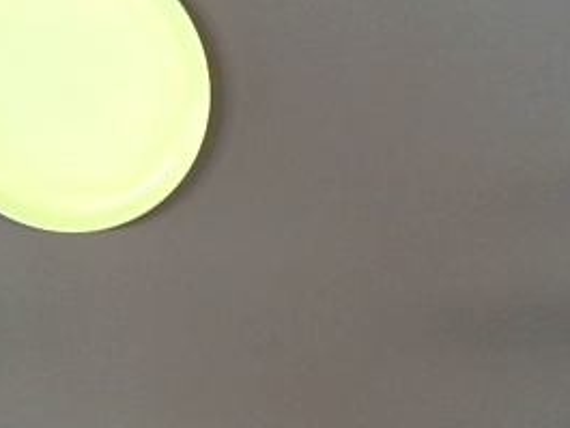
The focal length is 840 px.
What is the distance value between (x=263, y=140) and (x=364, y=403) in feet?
0.68

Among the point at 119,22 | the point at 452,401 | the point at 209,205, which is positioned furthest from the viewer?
the point at 452,401

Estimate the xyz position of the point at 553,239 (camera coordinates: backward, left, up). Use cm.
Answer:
(-57.3, -18.4, -1.8)

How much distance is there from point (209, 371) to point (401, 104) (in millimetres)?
231

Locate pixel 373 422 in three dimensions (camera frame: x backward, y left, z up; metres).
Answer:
(-0.609, -0.065, -0.154)

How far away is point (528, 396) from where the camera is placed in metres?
0.60

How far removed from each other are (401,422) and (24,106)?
0.35m

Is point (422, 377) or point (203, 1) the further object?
point (422, 377)

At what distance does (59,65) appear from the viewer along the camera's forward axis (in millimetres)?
538

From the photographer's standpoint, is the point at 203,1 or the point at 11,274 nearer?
the point at 203,1

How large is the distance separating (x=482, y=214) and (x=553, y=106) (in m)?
0.08

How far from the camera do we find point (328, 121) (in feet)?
1.81

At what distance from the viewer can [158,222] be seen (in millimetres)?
568

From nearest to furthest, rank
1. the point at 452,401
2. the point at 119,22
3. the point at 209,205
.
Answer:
the point at 119,22, the point at 209,205, the point at 452,401

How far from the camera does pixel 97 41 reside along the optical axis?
1.752 ft

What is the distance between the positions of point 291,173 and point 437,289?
0.13m

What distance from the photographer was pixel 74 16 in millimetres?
530

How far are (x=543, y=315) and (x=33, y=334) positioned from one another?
36.2 centimetres

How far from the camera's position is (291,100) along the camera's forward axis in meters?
0.55

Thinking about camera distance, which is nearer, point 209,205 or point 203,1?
point 203,1

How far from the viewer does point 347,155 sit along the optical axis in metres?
0.56

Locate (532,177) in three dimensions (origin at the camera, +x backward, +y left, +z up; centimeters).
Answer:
(-56.1, -16.6, 2.4)

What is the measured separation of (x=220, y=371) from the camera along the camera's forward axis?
597 mm
